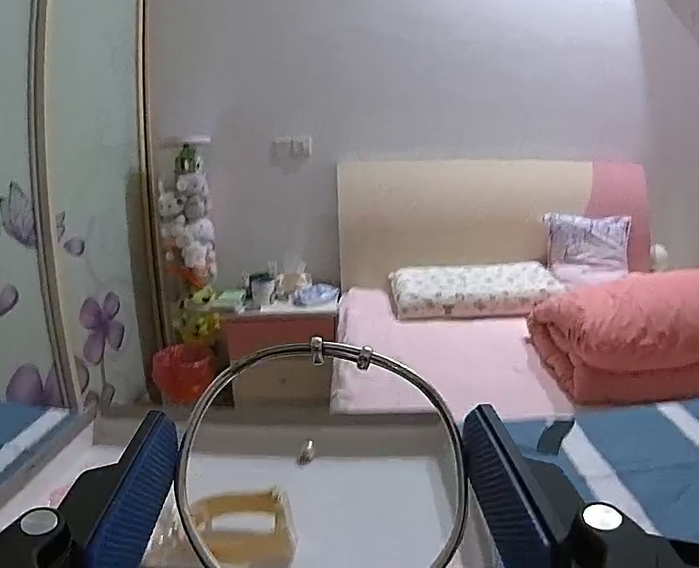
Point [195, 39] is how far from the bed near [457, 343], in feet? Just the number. 5.9
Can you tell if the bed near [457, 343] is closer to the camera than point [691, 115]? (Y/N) Y
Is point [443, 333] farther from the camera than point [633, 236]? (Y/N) N
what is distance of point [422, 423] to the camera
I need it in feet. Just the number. 1.4
